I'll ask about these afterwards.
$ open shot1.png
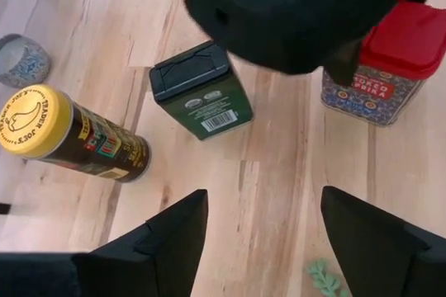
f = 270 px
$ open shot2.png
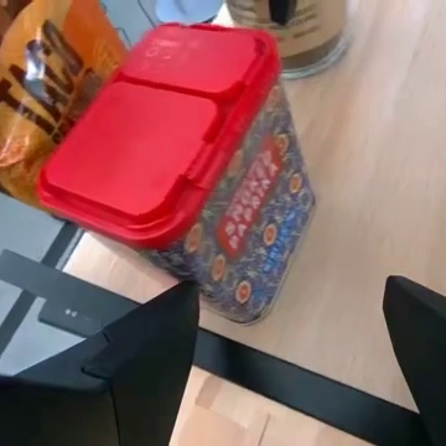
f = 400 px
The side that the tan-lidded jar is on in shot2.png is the right.
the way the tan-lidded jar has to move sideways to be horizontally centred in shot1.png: right.
